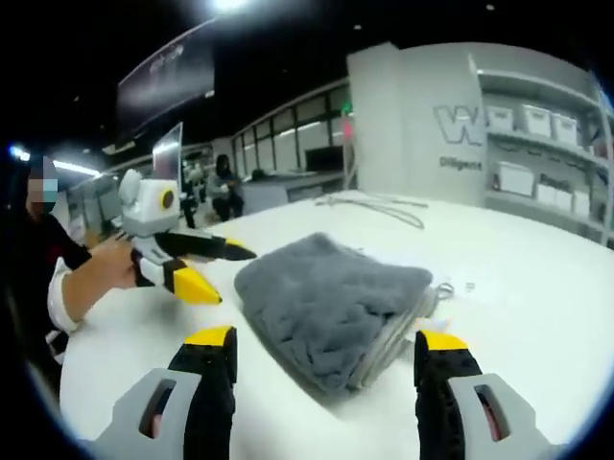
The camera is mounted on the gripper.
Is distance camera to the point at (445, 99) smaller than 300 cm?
Yes
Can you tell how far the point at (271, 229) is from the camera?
55.2 cm
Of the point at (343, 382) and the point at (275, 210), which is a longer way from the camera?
The point at (275, 210)
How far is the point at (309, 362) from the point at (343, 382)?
2.8 cm
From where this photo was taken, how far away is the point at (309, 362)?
12.1 cm
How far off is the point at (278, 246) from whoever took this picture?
43.3 cm
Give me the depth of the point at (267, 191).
230.9 cm
